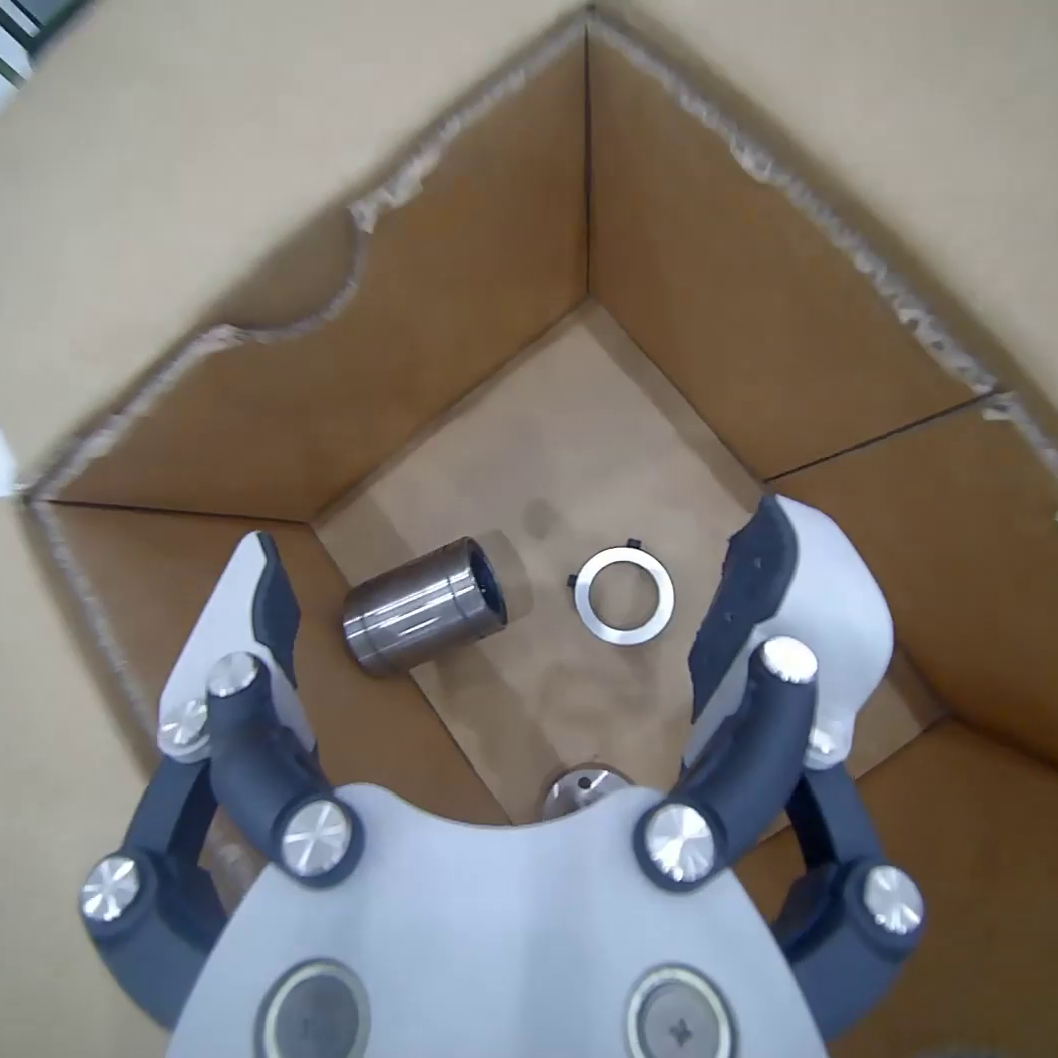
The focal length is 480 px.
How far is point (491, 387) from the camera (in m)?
0.277
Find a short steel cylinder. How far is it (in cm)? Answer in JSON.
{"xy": [424, 610], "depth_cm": 22.2}
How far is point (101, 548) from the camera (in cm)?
15.2
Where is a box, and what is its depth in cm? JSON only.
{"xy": [743, 249], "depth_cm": 14.9}
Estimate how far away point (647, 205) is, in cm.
17.0
